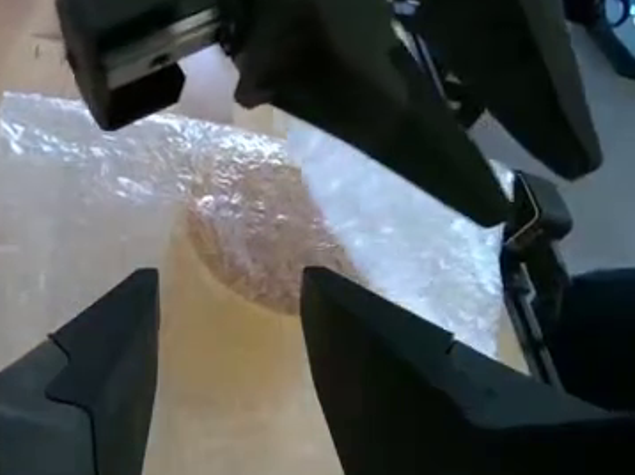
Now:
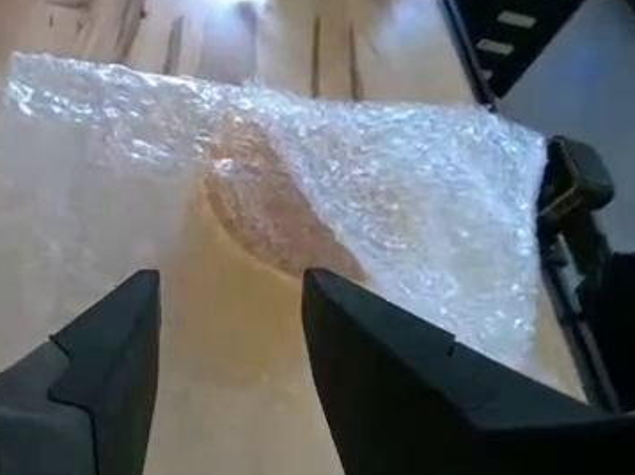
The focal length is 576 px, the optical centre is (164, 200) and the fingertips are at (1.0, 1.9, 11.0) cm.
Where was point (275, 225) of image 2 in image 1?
[254, 260]
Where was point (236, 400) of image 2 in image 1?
[221, 427]
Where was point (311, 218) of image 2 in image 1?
[288, 253]
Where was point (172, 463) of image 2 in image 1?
out of view
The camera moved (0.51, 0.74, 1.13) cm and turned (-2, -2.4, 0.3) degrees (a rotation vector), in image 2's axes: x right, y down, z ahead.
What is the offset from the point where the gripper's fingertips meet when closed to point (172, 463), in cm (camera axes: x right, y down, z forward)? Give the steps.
Same point in image 1: out of view, so can't triangulate
Depth by eye ≈ 25.2 cm
Right of the camera = (x - centre x) · depth / focal length = (172 - 164) · 25.2 / 576 = 0.3 cm
Down from the camera = (y - centre y) · depth / focal length = (463 - 200) · 25.2 / 576 = 11.5 cm
Offset = (right, down, depth) - fingertips = (0.3, 11.5, 25.2) - (1.0, 1.9, 11.0) = (-0.7, 9.6, 14.2) cm
Would the fingertips close on that exact spot? no
